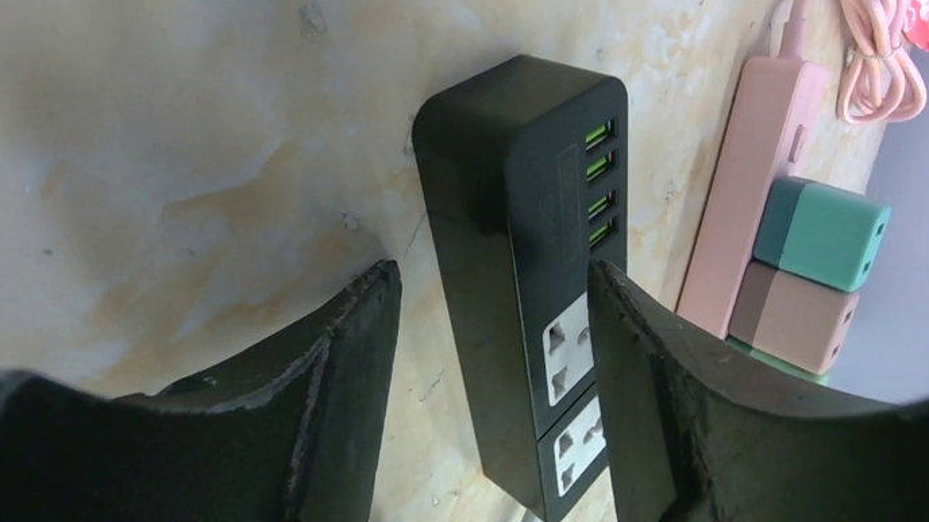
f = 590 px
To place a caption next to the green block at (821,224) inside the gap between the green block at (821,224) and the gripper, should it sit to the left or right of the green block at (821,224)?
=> left
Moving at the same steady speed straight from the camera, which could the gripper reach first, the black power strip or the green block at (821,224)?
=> the black power strip
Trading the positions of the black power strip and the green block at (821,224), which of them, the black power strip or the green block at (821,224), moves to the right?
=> the black power strip
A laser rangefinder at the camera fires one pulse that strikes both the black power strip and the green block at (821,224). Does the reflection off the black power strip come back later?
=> no
